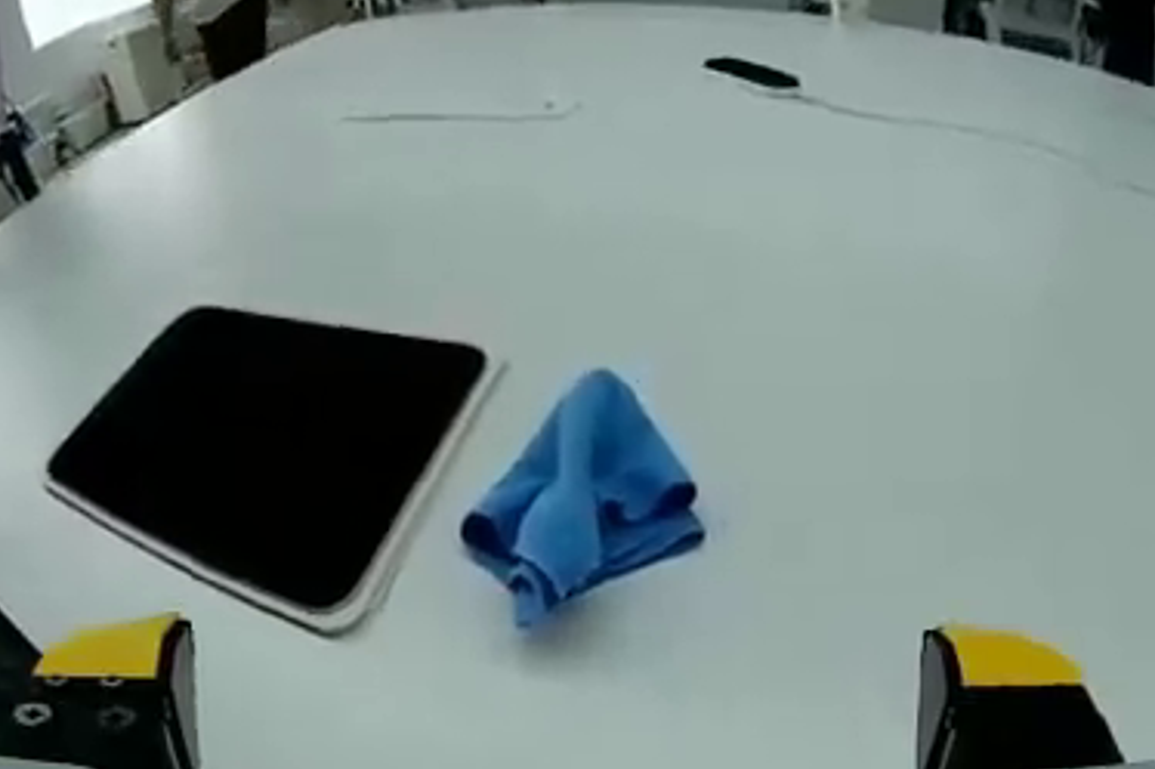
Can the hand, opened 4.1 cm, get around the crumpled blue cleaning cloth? Nope
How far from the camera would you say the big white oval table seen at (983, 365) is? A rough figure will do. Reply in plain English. Looking through the camera, the big white oval table is about 27 cm away.
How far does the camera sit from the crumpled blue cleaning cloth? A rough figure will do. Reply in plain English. The distance between the lens and the crumpled blue cleaning cloth is 23 cm.
